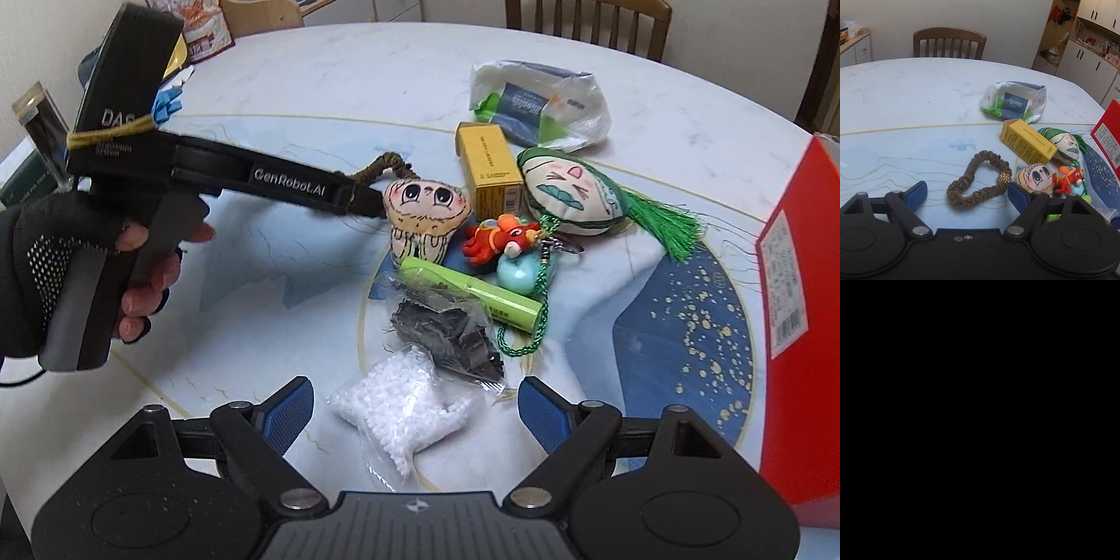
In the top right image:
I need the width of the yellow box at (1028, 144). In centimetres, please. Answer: About 4.2cm.
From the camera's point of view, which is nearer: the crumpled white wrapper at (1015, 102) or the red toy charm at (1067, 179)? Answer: That's the red toy charm.
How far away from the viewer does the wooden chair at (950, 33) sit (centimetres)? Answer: Depth: 78.7cm.
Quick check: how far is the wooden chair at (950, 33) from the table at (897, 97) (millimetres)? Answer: approx 793mm
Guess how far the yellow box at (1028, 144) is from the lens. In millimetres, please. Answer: Close to 193mm.
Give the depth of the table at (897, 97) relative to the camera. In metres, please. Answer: Around 0.262m.
